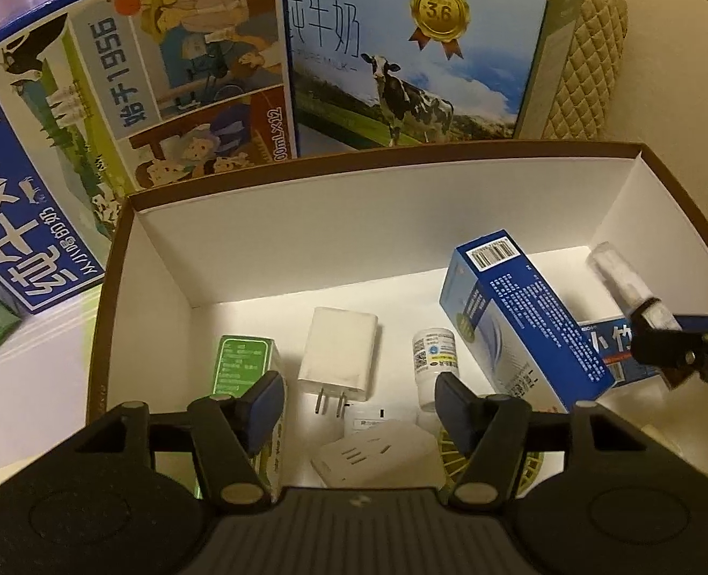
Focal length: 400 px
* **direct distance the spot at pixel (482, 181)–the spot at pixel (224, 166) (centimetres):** 18.1
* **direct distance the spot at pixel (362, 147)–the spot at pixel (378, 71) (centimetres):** 9.2
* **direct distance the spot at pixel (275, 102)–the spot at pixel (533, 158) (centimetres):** 17.5
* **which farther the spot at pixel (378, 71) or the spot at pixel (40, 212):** spot at pixel (378, 71)
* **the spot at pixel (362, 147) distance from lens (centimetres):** 37.8
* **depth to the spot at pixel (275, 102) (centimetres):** 25.2
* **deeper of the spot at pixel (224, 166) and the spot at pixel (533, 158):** spot at pixel (224, 166)
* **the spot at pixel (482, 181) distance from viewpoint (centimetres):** 22.7
